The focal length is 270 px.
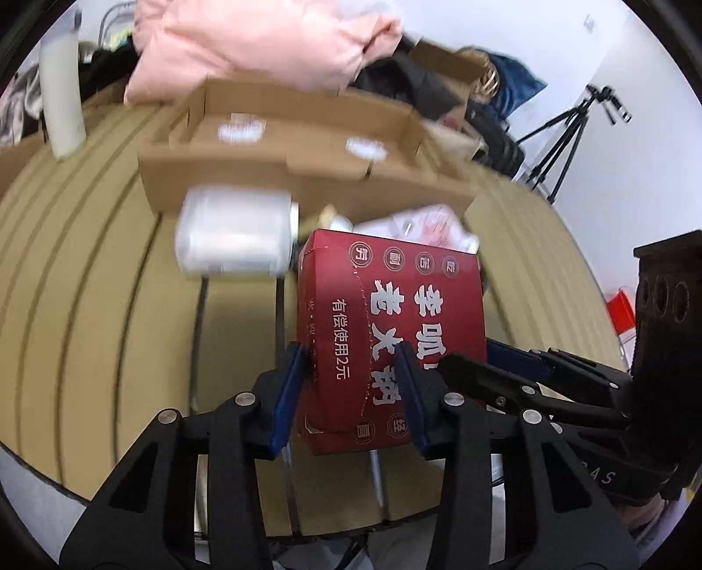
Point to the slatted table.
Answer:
(109, 307)

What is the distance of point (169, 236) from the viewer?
19.1 centimetres

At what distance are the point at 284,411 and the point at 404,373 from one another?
0.045 metres

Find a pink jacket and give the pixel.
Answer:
[263, 44]

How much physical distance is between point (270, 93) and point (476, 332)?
369mm

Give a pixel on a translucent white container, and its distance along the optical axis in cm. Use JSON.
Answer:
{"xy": [232, 239], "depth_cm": 17.1}

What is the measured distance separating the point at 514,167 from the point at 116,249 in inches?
28.99

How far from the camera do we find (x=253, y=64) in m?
0.280

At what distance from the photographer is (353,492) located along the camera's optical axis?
13.7 cm

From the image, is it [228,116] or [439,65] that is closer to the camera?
[228,116]

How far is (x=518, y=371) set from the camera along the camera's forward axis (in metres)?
0.133

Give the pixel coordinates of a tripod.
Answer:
(570,131)

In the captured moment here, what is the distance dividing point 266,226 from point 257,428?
149mm

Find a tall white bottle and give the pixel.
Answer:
(61, 105)

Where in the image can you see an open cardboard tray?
(298, 148)

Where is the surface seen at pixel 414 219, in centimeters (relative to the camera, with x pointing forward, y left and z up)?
(24.0, -6.1, 5.5)

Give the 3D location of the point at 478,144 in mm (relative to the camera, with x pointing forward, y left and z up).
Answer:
(530, -309, 318)

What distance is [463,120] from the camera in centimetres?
60.7

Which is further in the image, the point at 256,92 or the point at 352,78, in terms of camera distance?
the point at 352,78

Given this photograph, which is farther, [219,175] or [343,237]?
[219,175]

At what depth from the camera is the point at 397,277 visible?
138mm

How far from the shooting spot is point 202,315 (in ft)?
0.556

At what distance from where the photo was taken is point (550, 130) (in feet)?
2.960
